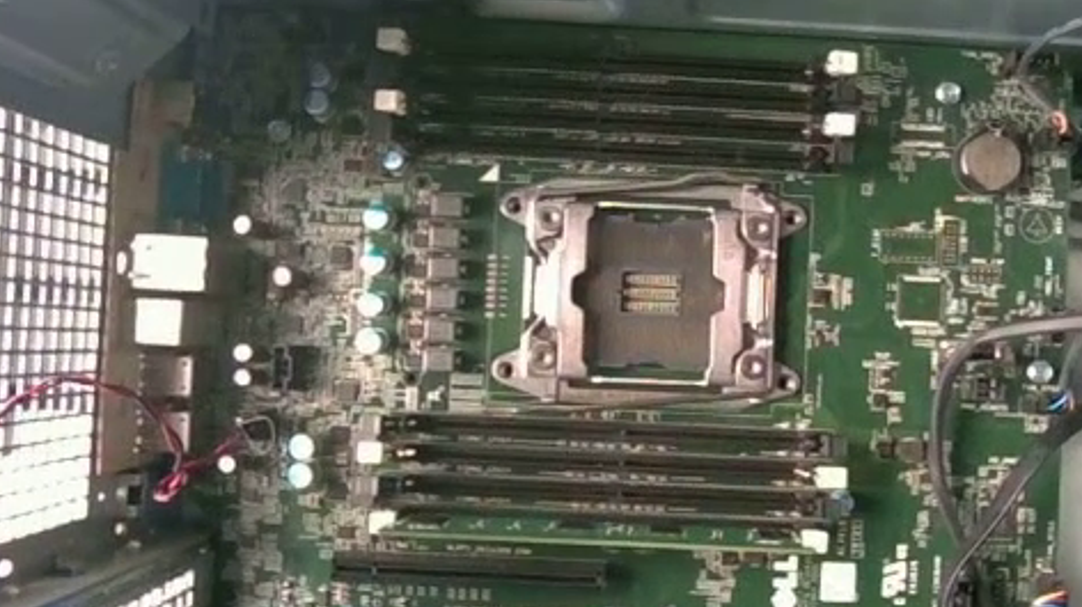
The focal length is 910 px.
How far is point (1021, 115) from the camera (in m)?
0.316
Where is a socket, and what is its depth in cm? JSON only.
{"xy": [643, 292], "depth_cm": 30.9}
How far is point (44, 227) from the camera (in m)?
0.245
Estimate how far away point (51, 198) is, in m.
0.247
